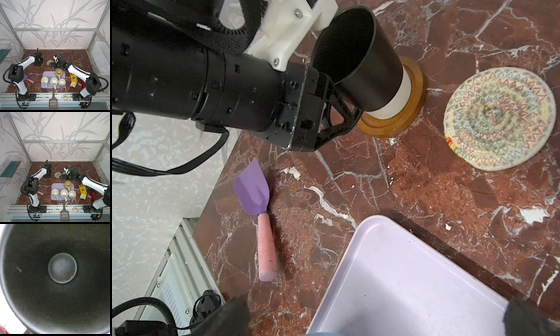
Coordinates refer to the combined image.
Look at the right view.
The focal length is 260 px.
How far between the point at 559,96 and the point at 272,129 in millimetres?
266

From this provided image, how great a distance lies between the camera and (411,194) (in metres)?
0.294

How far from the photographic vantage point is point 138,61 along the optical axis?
15.6cm

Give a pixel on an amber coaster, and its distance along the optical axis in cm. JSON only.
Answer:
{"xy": [406, 113], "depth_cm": 31.1}

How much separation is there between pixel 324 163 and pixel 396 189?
13.4 cm

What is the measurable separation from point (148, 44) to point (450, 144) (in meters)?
0.257

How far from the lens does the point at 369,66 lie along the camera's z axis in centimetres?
24.9

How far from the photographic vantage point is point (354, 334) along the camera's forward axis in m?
0.297

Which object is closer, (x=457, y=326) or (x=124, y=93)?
(x=124, y=93)

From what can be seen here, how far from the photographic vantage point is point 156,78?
164 millimetres

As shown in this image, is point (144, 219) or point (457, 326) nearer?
point (457, 326)

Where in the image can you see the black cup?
(360, 61)

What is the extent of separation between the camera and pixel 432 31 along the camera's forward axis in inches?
13.03

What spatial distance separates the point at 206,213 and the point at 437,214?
0.506 metres

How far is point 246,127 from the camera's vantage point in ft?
0.730

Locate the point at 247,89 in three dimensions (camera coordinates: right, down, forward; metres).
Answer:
(-0.063, -0.053, 0.199)

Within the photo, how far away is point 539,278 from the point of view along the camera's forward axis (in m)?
0.197

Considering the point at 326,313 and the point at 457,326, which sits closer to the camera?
the point at 457,326

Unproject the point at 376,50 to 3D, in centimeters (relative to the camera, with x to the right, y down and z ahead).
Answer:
(4.1, -10.7, 24.6)
